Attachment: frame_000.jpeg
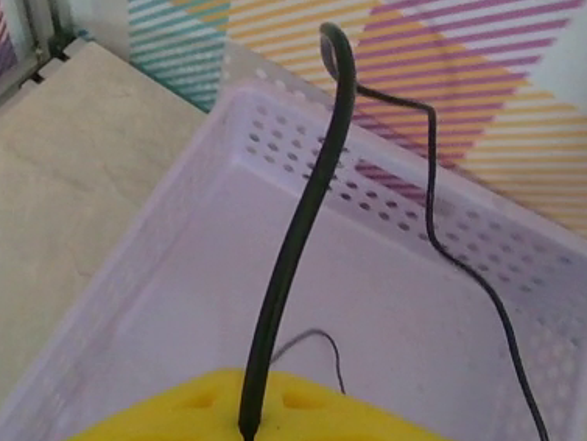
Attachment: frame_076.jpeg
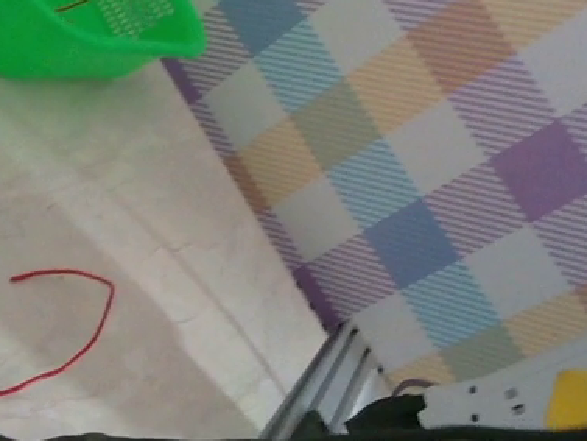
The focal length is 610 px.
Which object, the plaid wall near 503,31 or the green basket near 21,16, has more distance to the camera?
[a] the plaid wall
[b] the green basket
[a]
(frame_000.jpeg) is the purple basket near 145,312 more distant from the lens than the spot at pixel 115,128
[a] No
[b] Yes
[a]
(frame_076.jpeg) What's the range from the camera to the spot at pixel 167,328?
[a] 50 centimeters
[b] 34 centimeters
[a]
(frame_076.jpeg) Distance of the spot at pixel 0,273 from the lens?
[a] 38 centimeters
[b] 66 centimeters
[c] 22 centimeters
[a]
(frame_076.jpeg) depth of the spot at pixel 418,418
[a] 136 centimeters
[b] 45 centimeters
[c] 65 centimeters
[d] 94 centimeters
[b]
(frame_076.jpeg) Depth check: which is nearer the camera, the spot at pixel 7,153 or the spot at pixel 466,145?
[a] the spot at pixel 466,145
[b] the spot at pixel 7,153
[b]
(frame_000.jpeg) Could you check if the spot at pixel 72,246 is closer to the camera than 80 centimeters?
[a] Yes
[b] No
[a]
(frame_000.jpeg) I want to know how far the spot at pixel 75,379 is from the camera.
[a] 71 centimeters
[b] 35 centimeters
[b]
